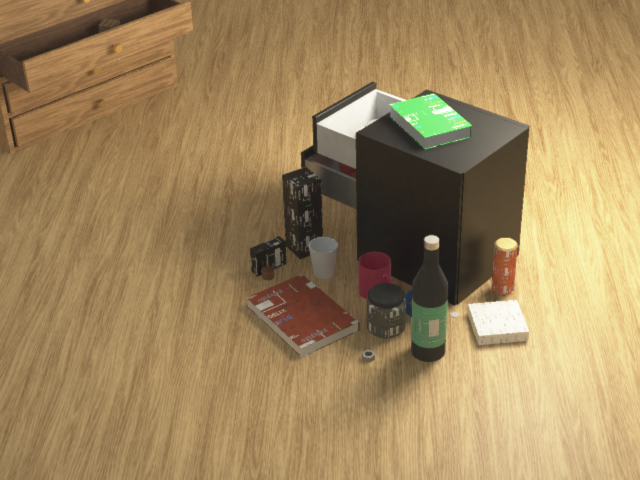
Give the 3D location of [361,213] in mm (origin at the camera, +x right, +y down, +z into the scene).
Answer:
(99, -64, 2841)

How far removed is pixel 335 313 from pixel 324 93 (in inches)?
44.78

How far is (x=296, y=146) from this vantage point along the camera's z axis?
340.2 centimetres

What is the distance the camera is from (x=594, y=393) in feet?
8.226

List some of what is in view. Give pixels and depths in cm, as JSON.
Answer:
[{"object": "box", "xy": [302, 210], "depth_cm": 286.5}, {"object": "jar", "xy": [386, 310], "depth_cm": 262.8}]

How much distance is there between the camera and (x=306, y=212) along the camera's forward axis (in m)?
2.875

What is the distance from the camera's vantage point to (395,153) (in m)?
2.670

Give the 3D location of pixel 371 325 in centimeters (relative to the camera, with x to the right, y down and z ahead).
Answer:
(11.6, 19.3, 266.8)

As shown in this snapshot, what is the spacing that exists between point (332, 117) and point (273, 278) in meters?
0.415

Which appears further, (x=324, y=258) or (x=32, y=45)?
(x=32, y=45)

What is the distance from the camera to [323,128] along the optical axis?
283.0 centimetres

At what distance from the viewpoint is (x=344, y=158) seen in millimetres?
2828

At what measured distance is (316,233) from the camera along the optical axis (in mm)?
2926

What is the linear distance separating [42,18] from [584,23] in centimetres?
183.8

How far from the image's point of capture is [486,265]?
2.812 meters

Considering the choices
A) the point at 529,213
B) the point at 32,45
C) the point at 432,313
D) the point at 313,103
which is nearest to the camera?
the point at 432,313

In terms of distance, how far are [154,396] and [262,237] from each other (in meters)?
0.630
